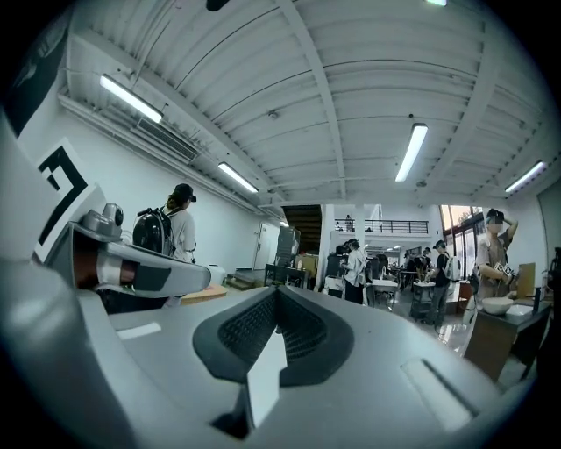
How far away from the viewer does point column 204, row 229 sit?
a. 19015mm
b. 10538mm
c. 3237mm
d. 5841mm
c
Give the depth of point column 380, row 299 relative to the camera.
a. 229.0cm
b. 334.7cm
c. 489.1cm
a
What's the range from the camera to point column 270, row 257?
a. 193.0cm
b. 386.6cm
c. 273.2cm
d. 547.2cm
d
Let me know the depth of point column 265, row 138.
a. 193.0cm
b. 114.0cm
a
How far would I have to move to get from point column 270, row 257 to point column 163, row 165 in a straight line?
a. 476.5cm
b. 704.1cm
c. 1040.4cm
a
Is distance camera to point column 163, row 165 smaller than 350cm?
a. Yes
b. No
a
